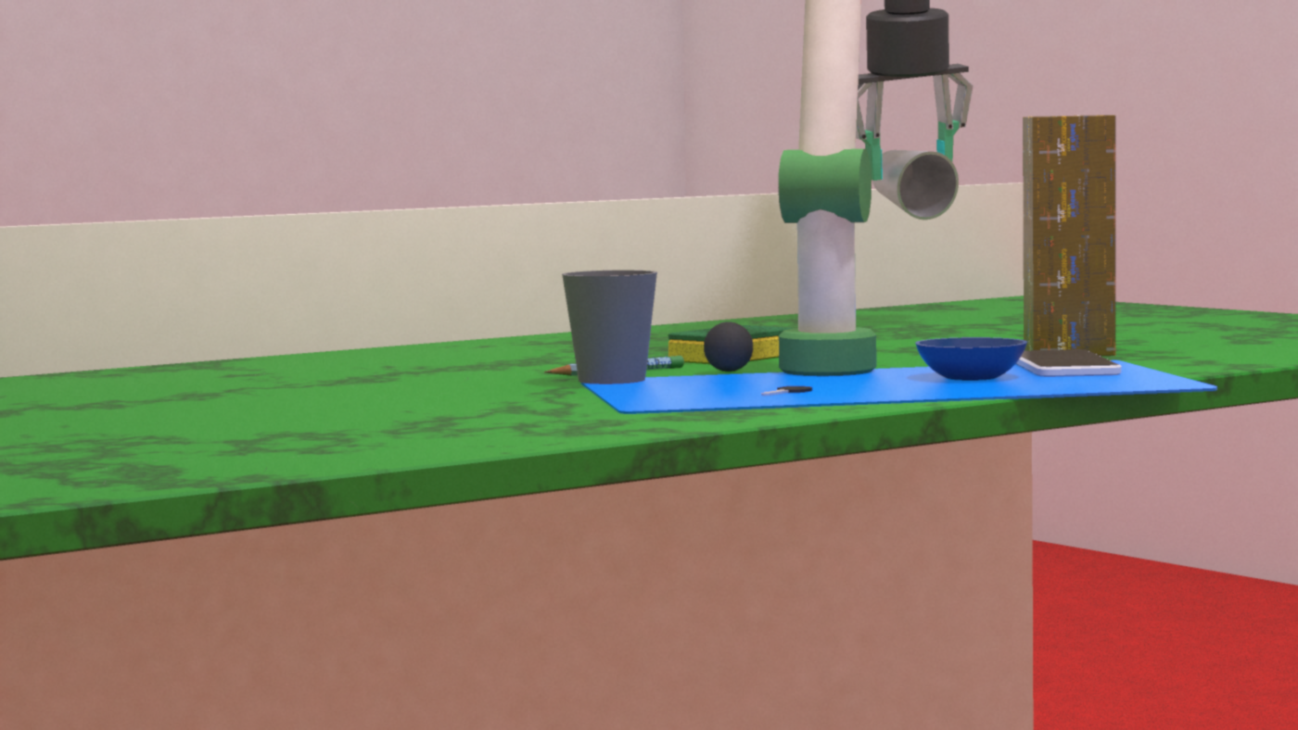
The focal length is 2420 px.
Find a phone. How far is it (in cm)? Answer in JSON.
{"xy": [1067, 363], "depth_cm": 199.5}
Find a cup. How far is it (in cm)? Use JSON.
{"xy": [919, 182], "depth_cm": 250.9}
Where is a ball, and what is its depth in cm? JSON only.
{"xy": [728, 346], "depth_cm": 203.8}
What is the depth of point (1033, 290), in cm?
214.9
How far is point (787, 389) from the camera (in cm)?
189.5
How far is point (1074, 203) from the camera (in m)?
2.14
